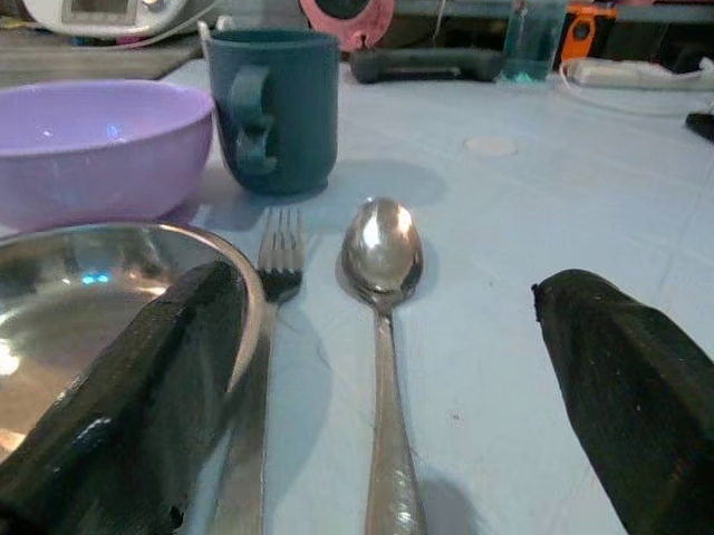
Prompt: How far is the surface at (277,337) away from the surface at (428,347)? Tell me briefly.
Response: From the surface at (277,337) to the surface at (428,347) it is 6.2 centimetres.

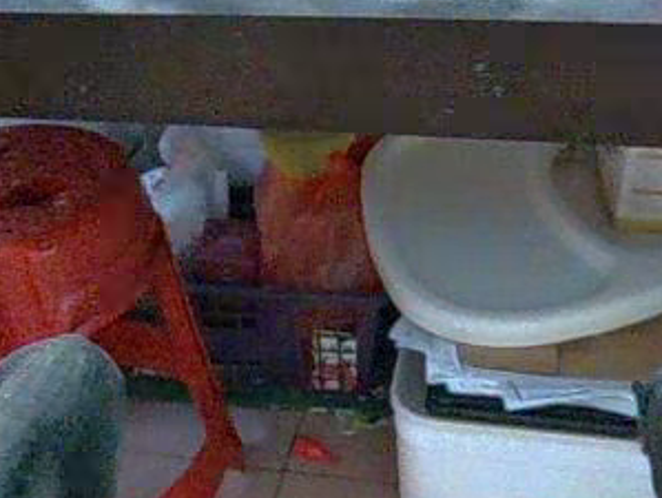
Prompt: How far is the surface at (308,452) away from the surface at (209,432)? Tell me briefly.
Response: From the surface at (308,452) to the surface at (209,432) it is 15.9 centimetres.

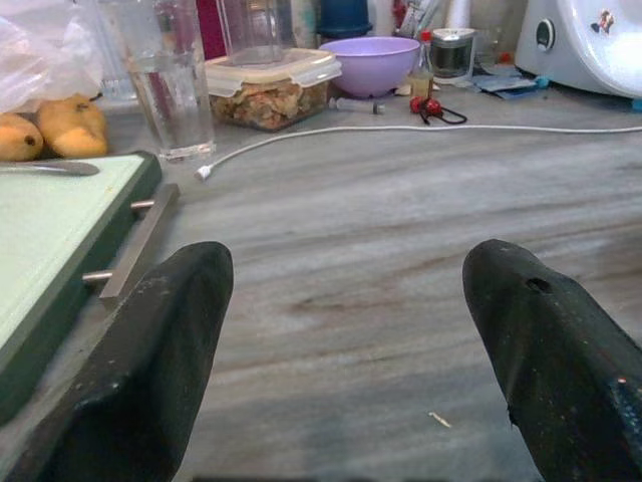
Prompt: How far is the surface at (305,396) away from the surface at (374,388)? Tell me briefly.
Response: From the surface at (305,396) to the surface at (374,388) it is 3.0 centimetres.

